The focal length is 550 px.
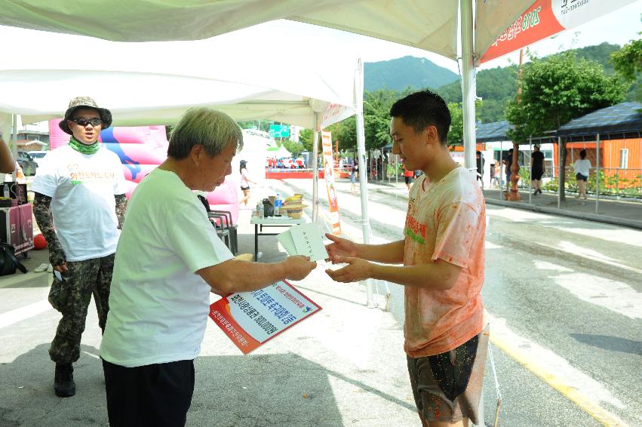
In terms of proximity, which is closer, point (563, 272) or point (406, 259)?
point (406, 259)

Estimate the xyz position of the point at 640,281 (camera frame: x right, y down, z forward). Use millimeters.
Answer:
(4659, 997, 8078)

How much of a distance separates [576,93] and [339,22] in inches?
736

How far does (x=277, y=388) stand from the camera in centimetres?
430

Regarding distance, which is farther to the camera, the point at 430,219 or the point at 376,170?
the point at 376,170

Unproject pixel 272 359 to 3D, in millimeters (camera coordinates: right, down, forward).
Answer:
(-434, 1312, 4973)

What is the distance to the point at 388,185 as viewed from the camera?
3603 cm

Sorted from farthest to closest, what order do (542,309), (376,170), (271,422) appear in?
(376,170) → (542,309) → (271,422)

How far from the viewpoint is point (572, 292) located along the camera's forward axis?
7586 millimetres

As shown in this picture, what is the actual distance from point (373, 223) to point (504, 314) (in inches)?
354

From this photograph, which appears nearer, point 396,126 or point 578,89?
point 396,126

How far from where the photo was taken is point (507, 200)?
23.1m

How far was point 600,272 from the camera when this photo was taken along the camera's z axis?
8812mm

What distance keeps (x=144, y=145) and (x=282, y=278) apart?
34.4 feet

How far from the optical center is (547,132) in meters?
20.6

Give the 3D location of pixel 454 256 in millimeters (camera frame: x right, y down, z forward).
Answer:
(513, 164, 2125)

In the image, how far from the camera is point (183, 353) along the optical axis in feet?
6.98

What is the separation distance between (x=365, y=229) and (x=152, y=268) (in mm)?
4611

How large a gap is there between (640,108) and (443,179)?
56.9 feet

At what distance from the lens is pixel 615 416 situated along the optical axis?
3.81m

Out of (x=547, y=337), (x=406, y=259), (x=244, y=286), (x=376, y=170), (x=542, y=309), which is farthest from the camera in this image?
(x=376, y=170)

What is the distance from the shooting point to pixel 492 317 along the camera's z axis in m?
6.38

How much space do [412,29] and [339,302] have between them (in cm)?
415
